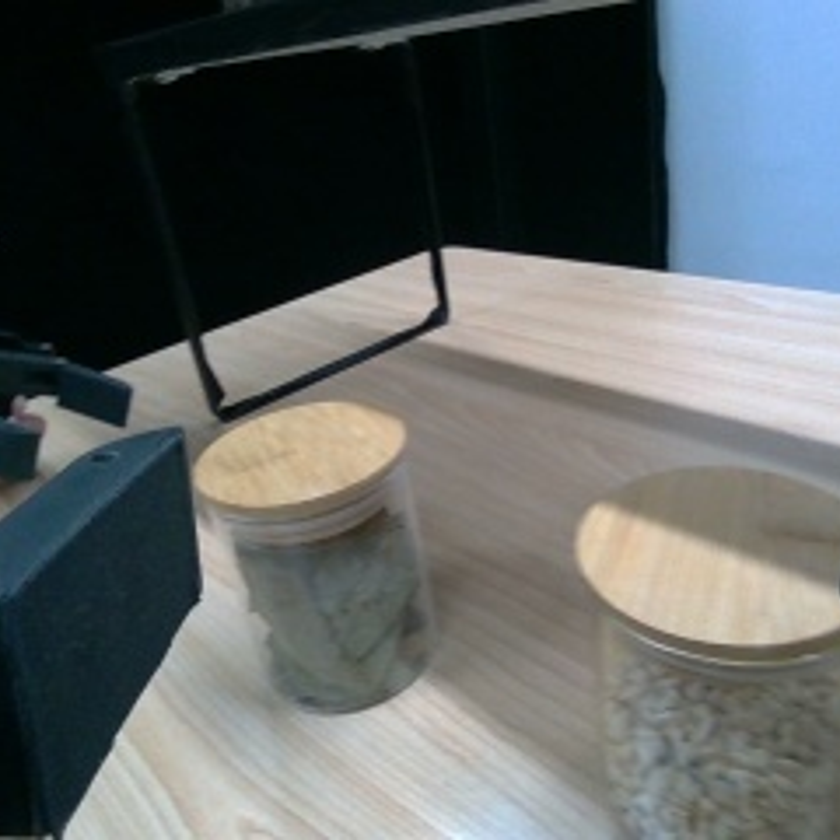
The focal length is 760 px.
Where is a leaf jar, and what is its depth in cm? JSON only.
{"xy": [316, 554], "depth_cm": 22.4}
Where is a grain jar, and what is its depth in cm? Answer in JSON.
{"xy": [722, 645], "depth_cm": 14.8}
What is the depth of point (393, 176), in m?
1.509
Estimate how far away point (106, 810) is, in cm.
23.0
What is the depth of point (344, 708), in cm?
24.9
